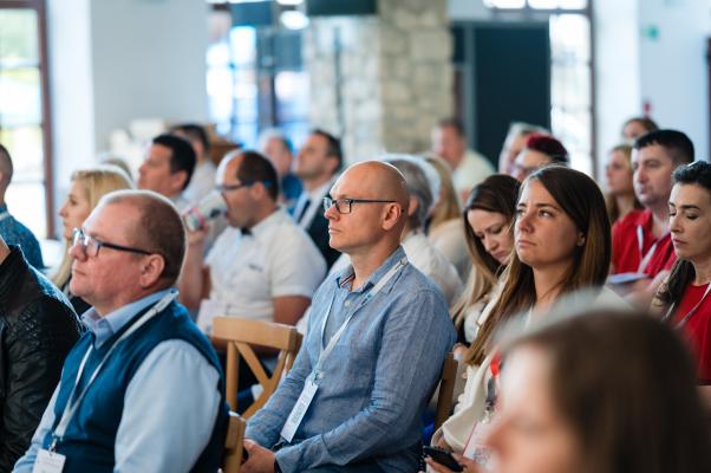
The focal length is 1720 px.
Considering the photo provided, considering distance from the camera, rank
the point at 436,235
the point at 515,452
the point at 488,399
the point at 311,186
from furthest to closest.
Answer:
1. the point at 311,186
2. the point at 436,235
3. the point at 488,399
4. the point at 515,452

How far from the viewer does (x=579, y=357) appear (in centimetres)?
153

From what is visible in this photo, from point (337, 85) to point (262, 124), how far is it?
161cm

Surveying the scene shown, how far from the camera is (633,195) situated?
7.61 metres

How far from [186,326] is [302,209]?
6656 millimetres

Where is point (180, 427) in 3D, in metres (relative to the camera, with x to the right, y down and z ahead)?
(-0.33, 0.36, 3.27)

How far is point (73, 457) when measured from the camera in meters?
3.42

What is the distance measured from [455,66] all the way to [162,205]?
12793 mm

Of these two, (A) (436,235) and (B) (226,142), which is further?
(B) (226,142)

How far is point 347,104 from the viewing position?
1540 centimetres

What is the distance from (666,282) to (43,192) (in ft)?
31.6

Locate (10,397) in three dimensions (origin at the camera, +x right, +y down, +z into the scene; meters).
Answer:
(-0.81, 0.38, 4.05)

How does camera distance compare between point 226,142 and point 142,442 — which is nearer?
point 142,442

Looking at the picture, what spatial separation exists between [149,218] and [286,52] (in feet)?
42.7

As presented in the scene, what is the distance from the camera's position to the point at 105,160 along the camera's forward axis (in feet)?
31.3

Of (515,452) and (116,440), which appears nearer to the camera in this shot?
(515,452)

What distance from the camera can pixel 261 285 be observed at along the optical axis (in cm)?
709

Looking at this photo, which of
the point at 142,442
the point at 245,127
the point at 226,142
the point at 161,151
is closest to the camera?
the point at 142,442

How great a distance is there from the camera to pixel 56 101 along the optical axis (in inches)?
542

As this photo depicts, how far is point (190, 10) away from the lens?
46.4 feet

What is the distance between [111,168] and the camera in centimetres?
695

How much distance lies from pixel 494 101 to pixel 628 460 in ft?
50.0

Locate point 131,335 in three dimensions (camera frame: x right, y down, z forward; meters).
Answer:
(-0.45, 0.20, 3.44)
